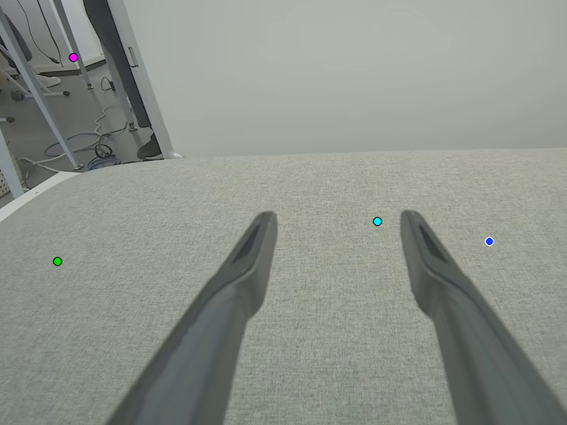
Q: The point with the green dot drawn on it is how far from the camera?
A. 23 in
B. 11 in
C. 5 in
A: B. 11 in
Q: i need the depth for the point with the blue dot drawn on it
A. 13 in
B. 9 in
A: B. 9 in
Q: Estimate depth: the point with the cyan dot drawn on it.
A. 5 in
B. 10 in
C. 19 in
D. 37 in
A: B. 10 in
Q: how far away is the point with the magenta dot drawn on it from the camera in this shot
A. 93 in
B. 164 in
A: A. 93 in
